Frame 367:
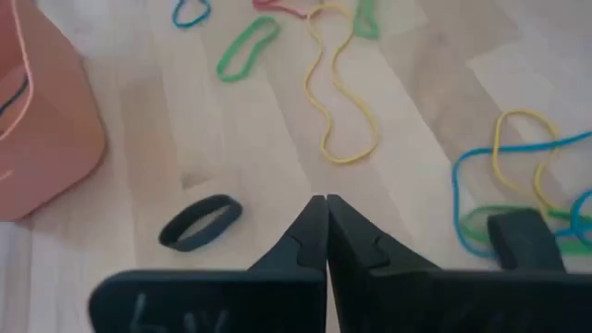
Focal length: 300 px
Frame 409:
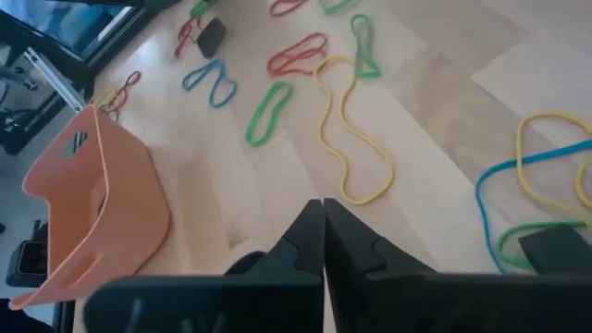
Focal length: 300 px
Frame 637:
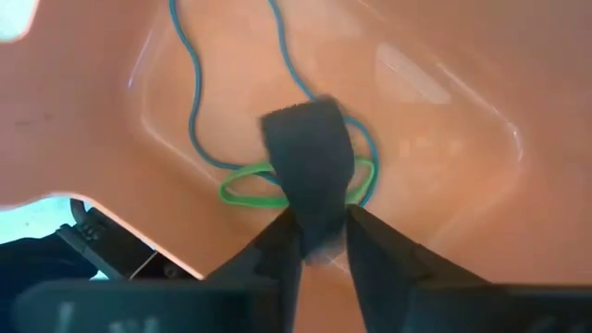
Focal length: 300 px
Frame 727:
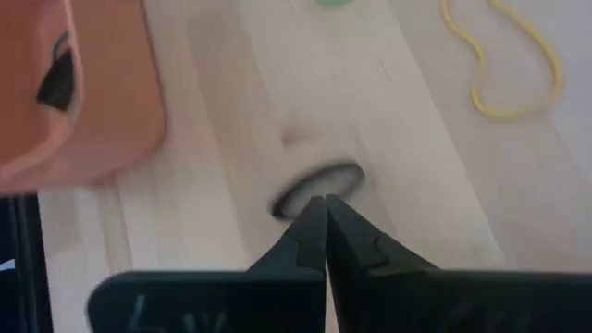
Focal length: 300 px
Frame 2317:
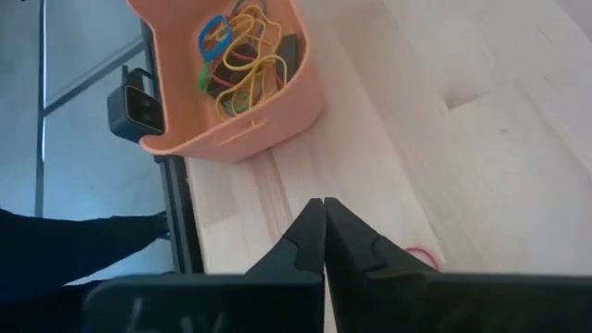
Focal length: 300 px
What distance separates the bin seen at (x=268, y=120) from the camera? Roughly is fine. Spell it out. two hundred seven millimetres
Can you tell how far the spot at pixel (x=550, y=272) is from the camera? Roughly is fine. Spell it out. one hundred seventy-two millimetres
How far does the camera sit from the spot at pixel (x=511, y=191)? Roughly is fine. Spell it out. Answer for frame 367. one hundred eighty-two millimetres
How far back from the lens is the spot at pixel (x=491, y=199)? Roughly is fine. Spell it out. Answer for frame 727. one hundred fifty-six millimetres
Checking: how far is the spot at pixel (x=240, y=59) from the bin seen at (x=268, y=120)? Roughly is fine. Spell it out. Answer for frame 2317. one hundred millimetres
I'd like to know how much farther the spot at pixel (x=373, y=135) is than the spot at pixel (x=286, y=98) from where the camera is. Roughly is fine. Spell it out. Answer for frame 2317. forty-three millimetres
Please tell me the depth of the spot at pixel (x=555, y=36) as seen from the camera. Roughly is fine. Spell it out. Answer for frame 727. one hundred fifty-six millimetres
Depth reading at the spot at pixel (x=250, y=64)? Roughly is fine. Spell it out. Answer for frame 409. three hundred sixty millimetres
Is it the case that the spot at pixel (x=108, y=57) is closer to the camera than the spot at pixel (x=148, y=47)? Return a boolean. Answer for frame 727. true
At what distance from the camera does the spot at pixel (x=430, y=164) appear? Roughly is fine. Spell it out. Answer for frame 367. two hundred millimetres
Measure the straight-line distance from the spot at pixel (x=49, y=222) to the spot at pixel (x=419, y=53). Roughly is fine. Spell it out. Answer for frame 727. three hundred eighteen millimetres
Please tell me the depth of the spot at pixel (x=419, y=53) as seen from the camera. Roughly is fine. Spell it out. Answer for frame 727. one hundred seventy-seven millimetres
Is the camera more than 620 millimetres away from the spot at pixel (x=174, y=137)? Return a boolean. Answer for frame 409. false
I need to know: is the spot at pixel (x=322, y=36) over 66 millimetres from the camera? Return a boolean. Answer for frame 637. true
